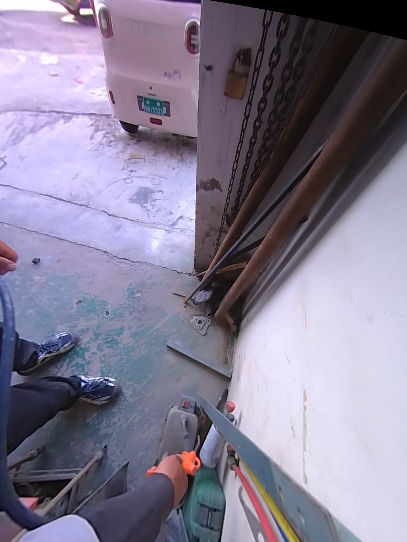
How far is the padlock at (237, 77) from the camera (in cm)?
41.3
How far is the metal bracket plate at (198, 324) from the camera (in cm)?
109.4
